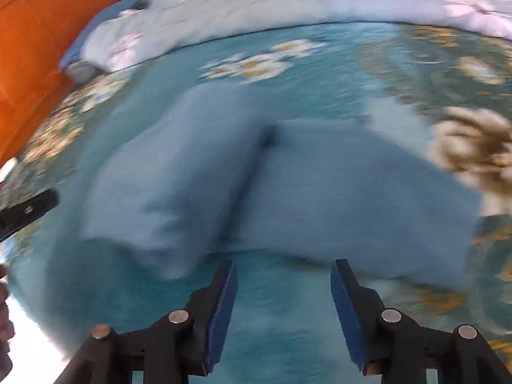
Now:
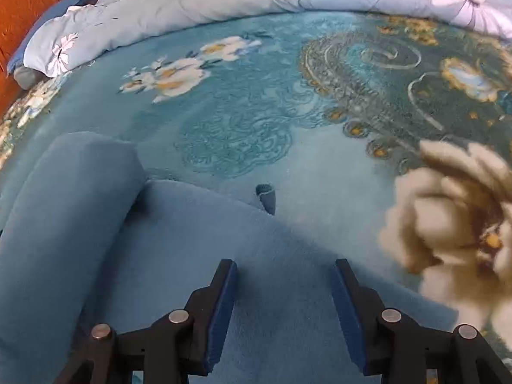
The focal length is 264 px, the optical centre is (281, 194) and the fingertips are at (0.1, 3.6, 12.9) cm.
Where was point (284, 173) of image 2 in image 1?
[365, 122]
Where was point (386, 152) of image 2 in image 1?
[425, 112]
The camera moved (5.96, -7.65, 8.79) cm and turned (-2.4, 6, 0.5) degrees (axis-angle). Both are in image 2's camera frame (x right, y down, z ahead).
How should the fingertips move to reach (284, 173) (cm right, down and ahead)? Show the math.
In image 1: (365, 122)
Lens distortion: too large to triangulate
Depth by eye ≈ 19.0 cm
Right of the camera = (x - centre x) · depth / focal length = (284 - 281) · 19.0 / 264 = 0.2 cm
Down from the camera = (y - centre y) · depth / focal length = (173 - 194) · 19.0 / 264 = -1.5 cm
From the fingertips = (right, down, depth) - fingertips = (0.2, -1.5, 19.0) - (0.1, 3.6, 12.9) = (0.1, -5.1, 6.1) cm
If I closed now, would that point be between the fingertips? no
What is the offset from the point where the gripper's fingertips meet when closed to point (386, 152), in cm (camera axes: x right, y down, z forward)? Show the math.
In image 1: (425, 112)
Lens distortion: too large to triangulate
Depth by eye ≈ 18.6 cm
Right of the camera ≈ 7.9 cm
Down from the camera ≈ -3.2 cm
From the fingertips = (right, down, depth) - fingertips = (7.9, -3.2, 18.6) - (0.1, 3.6, 12.9) = (7.8, -6.8, 5.7) cm
If I closed now, would that point be between the fingertips? no
